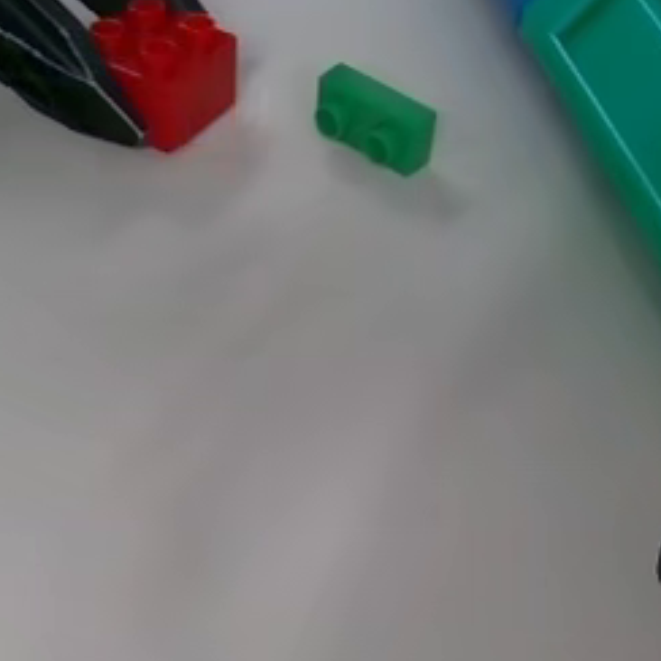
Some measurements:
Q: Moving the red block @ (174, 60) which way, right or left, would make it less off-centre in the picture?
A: right
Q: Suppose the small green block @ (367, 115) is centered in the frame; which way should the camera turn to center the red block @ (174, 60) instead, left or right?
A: left
